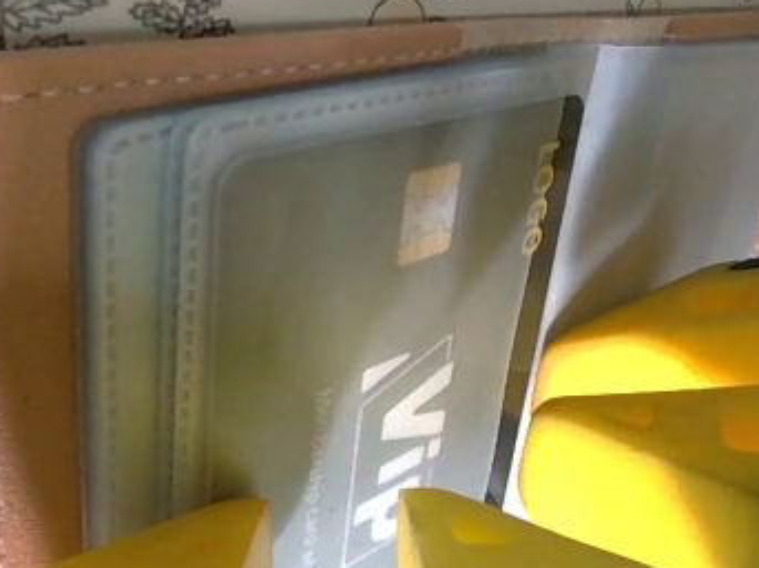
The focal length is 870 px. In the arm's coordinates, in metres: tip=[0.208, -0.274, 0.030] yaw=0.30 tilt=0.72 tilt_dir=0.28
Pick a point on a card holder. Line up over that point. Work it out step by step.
Card holder: at (1, 352)
Spot straight below the gripper: (285, 494)
Error right in the picture ≈ -0.027 m
Error up in the picture ≈ 0.031 m
Picture right, in the arm's axes = (cos(yaw), sin(yaw)) = (cos(0.30), sin(0.30)) = (0.955, 0.296)
Picture up, in the arm's axes = (-sin(yaw), cos(yaw)) = (-0.296, 0.955)
Move = error right * picture right + error up * picture up = -0.027 * (0.955, 0.296) + 0.031 * (-0.296, 0.955) = (-0.035, 0.022) m
Target = tip + move = (0.208, -0.274) + (-0.035, 0.022) = (0.173, -0.252) m
Distance to move = sqrt((-0.035)^2 + 0.022^2) = 0.041 m
Lined up before the move (within 0.02 m)? 0.041 >= 0.02, so no
